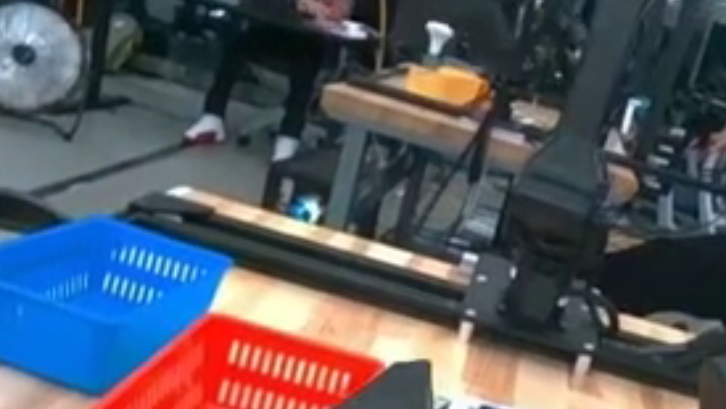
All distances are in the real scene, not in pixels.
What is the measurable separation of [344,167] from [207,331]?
1.64 meters

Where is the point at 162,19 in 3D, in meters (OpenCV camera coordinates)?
(-1.020, -0.958, 4.743)

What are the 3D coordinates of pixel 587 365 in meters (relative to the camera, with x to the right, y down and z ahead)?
(0.198, 0.142, 0.730)

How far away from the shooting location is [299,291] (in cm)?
77.8

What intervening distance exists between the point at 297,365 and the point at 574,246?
0.29 meters

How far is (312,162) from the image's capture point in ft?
9.01

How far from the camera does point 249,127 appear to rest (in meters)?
4.50

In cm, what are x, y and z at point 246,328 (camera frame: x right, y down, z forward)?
(-7.0, 7.7, 54.4)

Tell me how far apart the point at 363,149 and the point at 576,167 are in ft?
4.74

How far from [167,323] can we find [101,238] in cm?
11.4

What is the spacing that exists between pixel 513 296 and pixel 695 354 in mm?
178

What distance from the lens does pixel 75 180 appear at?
361.7 centimetres

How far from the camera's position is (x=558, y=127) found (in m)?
0.73

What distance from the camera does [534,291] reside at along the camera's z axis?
74.6cm

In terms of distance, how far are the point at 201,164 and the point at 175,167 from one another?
5.03 inches

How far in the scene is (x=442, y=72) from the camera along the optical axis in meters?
2.34

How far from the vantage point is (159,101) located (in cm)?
499.8

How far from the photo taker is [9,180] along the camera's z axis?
351.1 centimetres
